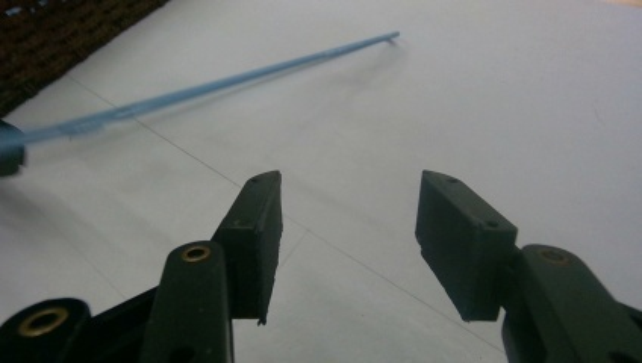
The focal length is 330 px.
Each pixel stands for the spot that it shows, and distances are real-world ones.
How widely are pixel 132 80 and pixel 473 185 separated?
11.41 inches

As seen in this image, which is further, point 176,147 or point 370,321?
point 176,147

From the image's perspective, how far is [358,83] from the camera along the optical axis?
0.257 metres

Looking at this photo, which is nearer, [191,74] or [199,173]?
[199,173]

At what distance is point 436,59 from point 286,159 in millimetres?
145

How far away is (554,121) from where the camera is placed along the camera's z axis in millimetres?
217

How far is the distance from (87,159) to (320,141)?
17.8 centimetres

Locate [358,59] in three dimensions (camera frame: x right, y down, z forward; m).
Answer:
(0.031, -0.100, 0.271)

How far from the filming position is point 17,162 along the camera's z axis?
0.565 feet

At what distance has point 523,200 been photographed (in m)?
0.192

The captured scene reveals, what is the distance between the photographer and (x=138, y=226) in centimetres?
21.3

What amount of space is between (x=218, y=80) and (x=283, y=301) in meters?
0.192

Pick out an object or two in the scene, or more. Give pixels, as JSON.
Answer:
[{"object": "hanger", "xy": [250, 77]}]

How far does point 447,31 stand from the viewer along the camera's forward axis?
0.278 metres

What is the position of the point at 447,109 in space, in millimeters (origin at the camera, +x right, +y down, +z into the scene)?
(90, -51, 234)

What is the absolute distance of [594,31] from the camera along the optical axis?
25.8 centimetres

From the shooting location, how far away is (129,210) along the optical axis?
0.220 m

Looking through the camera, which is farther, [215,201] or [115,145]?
[115,145]
